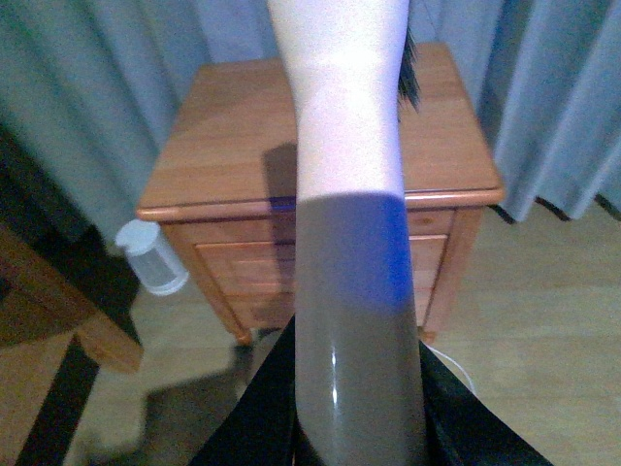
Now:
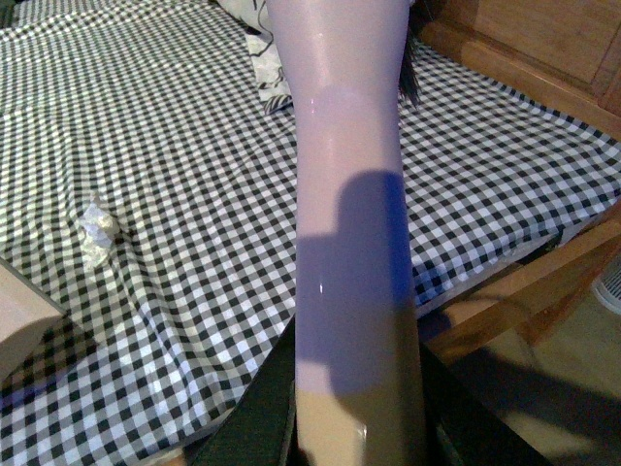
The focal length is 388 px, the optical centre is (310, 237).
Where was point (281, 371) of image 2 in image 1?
on the gripper
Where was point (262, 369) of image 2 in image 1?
on the gripper
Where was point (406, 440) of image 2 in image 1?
on the gripper
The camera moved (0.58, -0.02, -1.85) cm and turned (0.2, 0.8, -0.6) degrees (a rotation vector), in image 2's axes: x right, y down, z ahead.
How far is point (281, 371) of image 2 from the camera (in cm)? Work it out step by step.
Match in image 1: it moves with the camera, so can't triangulate
Depth by eye ≈ 7.5 cm
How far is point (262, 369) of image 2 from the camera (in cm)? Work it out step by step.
Match in image 1: it moves with the camera, so can't triangulate
Depth by eye ≈ 7.6 cm
